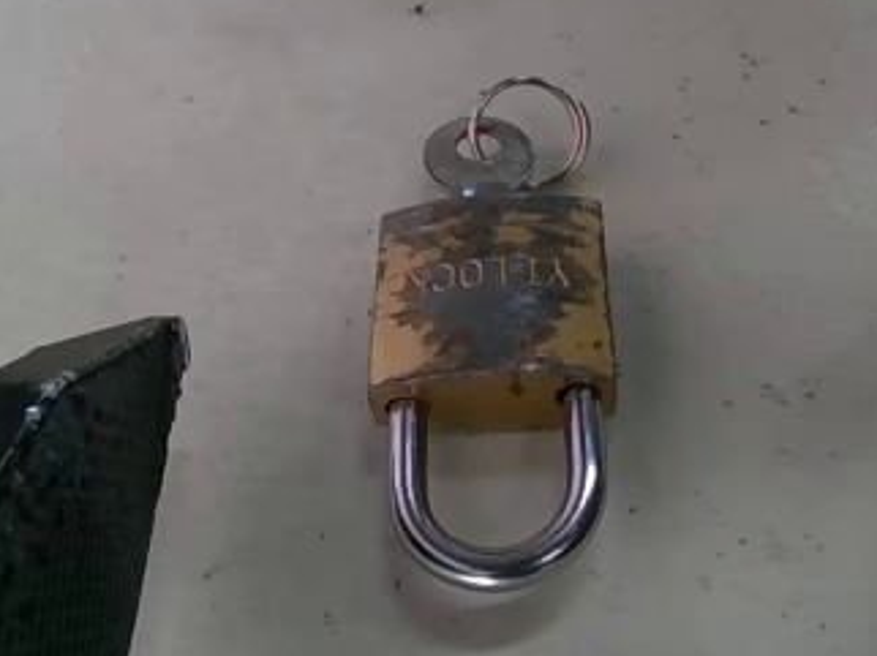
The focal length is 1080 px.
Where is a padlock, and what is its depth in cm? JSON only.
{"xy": [494, 308], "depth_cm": 9.9}
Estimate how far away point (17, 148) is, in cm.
13.3
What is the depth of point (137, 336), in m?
0.097
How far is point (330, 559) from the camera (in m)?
0.096
